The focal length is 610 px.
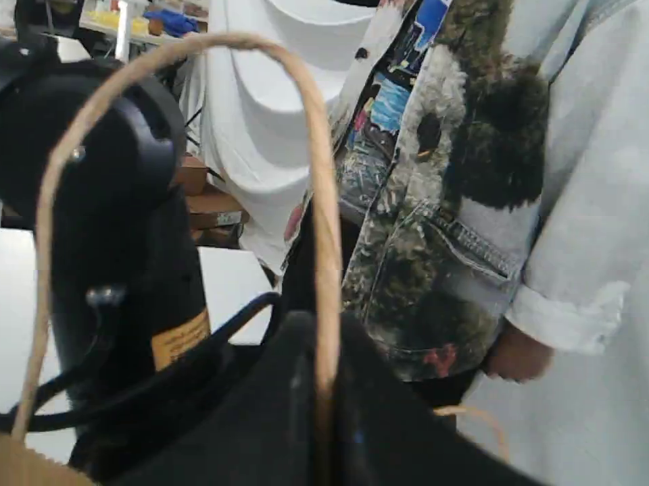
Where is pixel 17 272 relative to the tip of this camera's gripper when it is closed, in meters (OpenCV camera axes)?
(-0.400, 0.015, 0.689)

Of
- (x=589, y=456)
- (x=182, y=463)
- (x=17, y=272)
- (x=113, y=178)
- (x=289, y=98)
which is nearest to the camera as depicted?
(x=182, y=463)

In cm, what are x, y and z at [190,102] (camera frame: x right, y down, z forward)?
(-76.3, -79.8, 346.3)

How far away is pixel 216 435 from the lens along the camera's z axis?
73 millimetres

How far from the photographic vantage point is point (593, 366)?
114.2cm

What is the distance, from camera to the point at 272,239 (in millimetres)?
2806

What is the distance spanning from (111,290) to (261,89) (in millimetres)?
2307

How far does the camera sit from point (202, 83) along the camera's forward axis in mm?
3268

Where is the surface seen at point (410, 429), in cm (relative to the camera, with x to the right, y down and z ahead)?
(1.0, 2.2, 7.6)

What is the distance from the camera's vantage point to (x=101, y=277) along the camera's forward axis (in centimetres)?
25.6

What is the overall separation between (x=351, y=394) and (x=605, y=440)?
3.961 feet

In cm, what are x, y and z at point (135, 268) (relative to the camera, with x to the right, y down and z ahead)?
(-7.9, 1.1, 25.9)

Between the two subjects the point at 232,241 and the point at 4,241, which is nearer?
the point at 4,241

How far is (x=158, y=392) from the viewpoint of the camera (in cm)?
26.5

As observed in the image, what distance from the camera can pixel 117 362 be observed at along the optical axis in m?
0.270

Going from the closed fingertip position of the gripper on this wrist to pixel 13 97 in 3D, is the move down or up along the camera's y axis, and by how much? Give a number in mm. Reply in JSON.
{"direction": "up", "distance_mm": 80}

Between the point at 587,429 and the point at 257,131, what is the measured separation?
188.2 centimetres

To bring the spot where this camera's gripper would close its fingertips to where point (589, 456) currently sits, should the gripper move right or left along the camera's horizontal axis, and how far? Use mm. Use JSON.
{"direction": "right", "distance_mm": 478}

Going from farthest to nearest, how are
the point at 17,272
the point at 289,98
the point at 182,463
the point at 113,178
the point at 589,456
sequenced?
the point at 289,98
the point at 589,456
the point at 17,272
the point at 113,178
the point at 182,463

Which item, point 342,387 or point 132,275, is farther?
point 132,275

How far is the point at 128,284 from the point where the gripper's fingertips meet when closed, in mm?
160

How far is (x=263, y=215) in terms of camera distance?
2.828 metres

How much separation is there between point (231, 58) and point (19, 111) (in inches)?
103.84

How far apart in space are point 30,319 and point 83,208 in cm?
55.9

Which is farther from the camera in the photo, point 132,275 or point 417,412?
point 132,275

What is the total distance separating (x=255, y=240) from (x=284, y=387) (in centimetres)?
285.3

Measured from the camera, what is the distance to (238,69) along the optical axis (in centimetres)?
263.7
